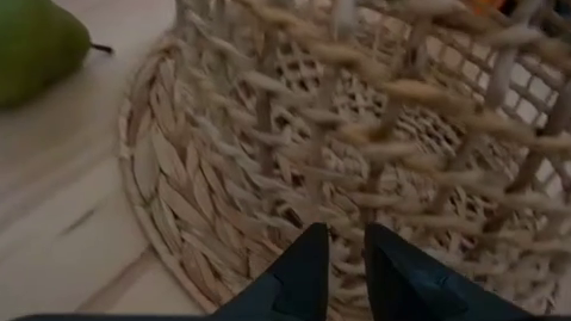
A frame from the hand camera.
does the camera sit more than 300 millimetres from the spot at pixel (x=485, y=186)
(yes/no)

no

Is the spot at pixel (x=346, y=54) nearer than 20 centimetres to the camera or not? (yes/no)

yes

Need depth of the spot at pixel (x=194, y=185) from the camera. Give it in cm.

25.2 centimetres or so.

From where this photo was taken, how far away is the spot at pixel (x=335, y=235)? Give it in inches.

About 6.7 inches from the camera.

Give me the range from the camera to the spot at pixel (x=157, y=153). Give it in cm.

Estimated at 25.7 centimetres.

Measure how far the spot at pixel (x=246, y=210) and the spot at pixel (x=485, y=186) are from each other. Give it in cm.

It comes to 11.4 centimetres.

